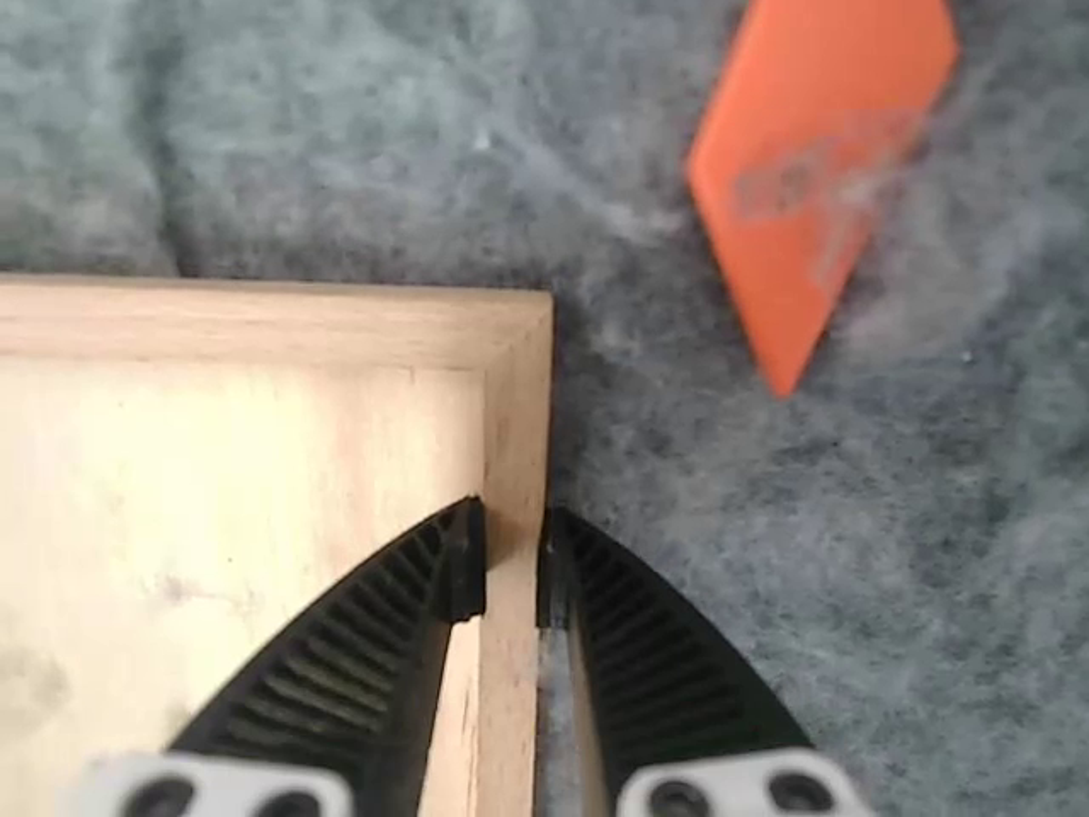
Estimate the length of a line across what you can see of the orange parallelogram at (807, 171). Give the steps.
Actual span ≈ 2.6 cm
Endpoints: (702, 120), (878, 205)
Apparent span = √((878 − 702)² + (205 − 120)²) = 195 px
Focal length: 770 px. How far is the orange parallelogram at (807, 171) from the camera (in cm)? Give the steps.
Distance from the camera = focal length × actual span ÷ apparent span = 770 × 2.6 ÷ 195 = 10.3 cm
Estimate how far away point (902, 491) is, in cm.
12.2
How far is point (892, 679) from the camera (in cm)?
13.3
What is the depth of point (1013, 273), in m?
0.109
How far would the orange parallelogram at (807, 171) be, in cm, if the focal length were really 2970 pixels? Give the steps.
Distance from the camera = focal length × actual span ÷ apparent span = 2970 × 2.6 ÷ 195 = 39.6 cm
